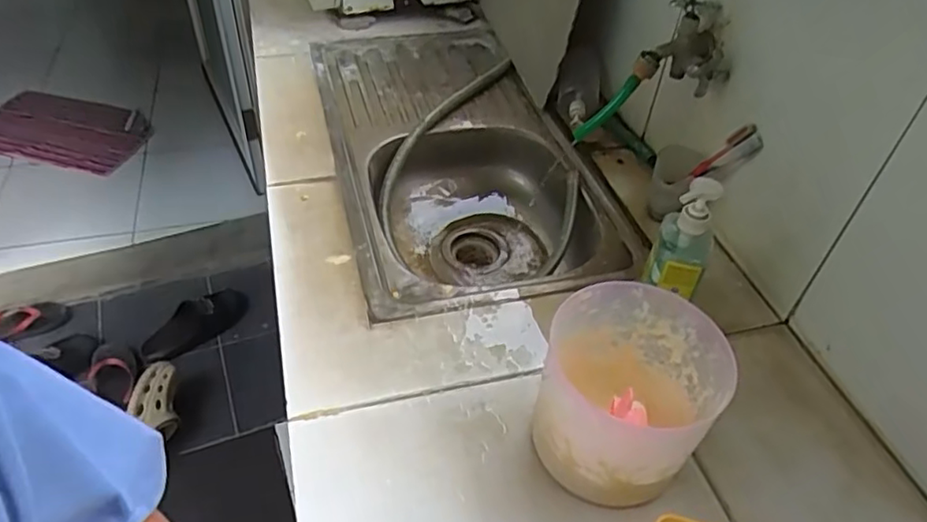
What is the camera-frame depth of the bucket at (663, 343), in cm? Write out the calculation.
Edge pixels: (631, 280), (631, 506)
True span across the line of sight ≈ 21.9 cm
Span in pixels = 506 − 280 = 226 px
Focal length ≈ 630 px
Depth = focal length × true span / span in pixels = 630 × 21.9 / 226 = 61.0 cm
